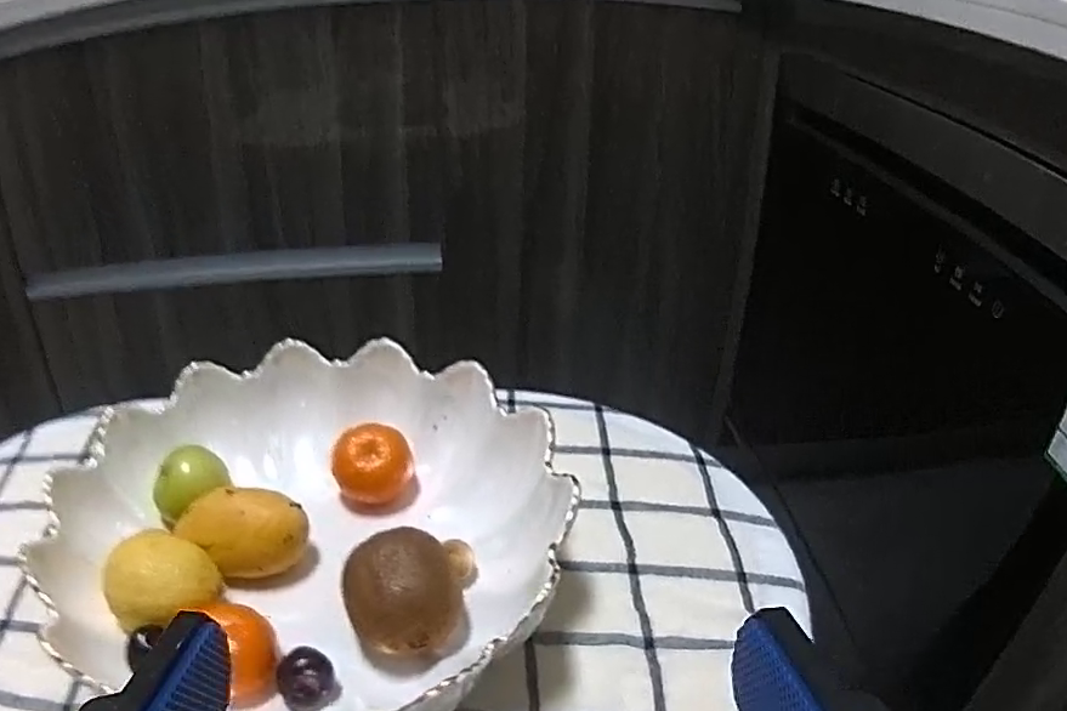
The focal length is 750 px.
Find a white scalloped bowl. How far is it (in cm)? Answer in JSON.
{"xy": [484, 484], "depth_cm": 42.9}
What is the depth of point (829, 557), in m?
0.761
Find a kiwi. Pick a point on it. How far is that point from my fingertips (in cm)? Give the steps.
Where the fingertips would meet: pixel (487, 620), depth ≈ 12.9 cm
Kiwi: pixel (397, 582), depth ≈ 33.6 cm
Ahead = object depth − fingertip depth = 33.6 − 12.9 = 20.7 cm
Right of the fingertips ≈ -3.9 cm
Down from the fingertips ≈ 4.1 cm
Distance = √(ahead² + right² + down²) = √(20.7² + (-3.9)² + 4.1²) = 21.5 cm
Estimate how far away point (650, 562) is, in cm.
41.5
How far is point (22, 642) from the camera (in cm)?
35.5
